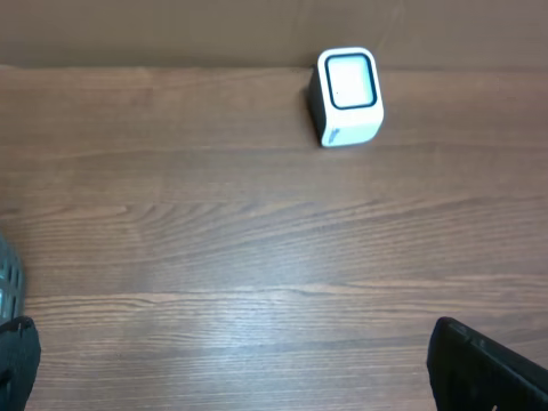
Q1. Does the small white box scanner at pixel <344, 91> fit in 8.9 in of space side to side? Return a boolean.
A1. true

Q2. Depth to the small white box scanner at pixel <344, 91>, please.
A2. Its depth is about 537 mm.

